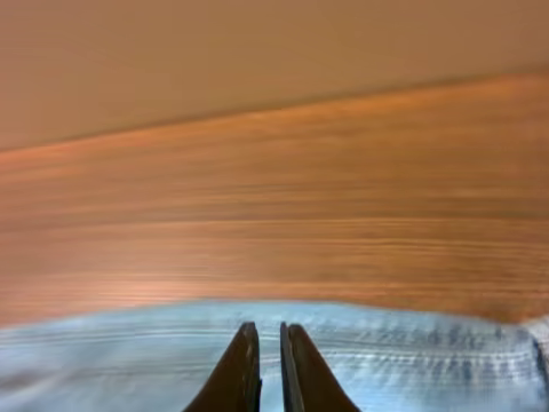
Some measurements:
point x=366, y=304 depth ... 7.4 inches.
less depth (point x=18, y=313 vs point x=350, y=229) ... Point x=350, y=229.
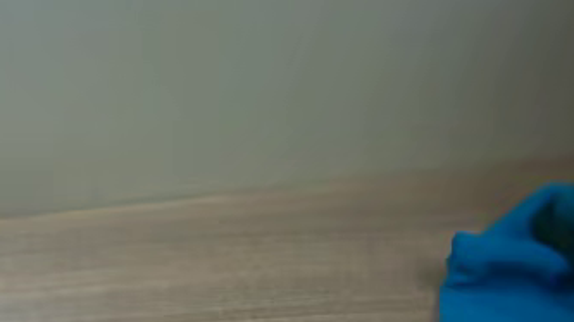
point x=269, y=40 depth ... 22.3 inches.
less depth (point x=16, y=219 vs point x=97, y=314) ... Point x=97, y=314.
